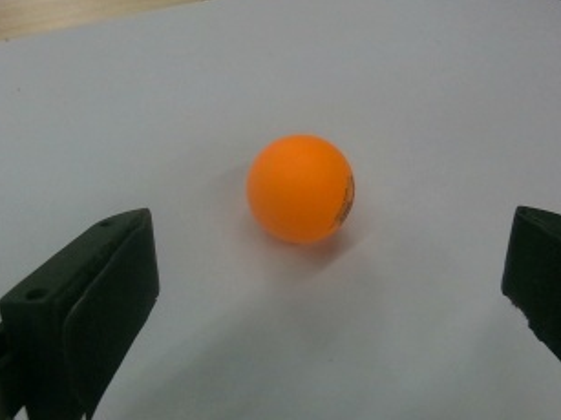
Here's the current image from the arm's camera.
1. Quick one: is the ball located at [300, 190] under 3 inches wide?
yes
